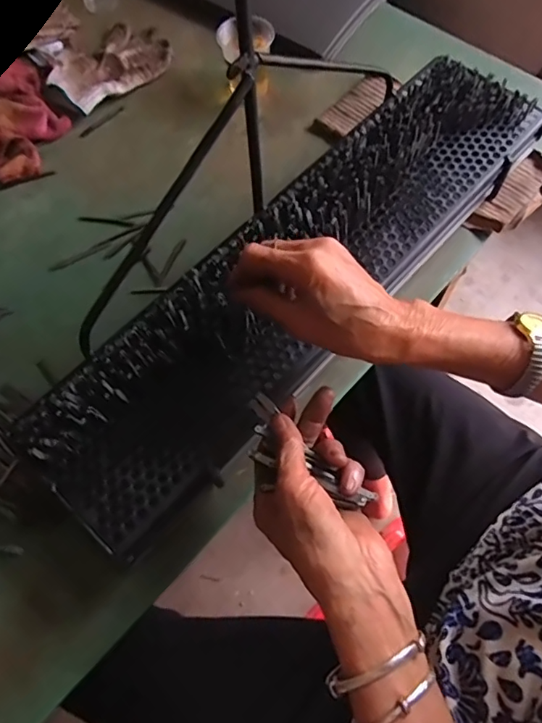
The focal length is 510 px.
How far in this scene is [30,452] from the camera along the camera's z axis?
1.271ft

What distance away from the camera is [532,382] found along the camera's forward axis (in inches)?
14.50

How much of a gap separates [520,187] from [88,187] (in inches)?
19.98

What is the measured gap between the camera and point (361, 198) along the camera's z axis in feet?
1.585

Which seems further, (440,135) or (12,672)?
(440,135)

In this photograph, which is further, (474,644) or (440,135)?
(440,135)

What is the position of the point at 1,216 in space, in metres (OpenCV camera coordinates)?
(-0.308, -0.166, 0.585)

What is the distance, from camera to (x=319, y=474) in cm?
35.9

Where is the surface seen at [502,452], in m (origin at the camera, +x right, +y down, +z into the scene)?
(0.234, 0.092, 0.517)

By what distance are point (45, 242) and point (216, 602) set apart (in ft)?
2.320

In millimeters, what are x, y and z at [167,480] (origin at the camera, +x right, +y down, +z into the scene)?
(-80, 93, 398)

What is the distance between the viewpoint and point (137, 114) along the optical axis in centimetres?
65.7

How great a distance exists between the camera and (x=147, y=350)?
0.420m

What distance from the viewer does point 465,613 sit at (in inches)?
15.03

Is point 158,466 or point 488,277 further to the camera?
point 488,277

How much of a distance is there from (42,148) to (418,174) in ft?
1.475

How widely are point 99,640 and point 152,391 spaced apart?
0.656 feet

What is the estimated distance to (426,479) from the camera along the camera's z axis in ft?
1.800

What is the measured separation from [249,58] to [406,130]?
22.3 centimetres

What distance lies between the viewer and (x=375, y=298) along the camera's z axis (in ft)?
1.137

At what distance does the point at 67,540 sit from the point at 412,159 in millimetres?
483

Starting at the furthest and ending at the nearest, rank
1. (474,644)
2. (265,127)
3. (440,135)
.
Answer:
(265,127)
(440,135)
(474,644)

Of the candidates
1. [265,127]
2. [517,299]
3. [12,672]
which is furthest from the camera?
[517,299]
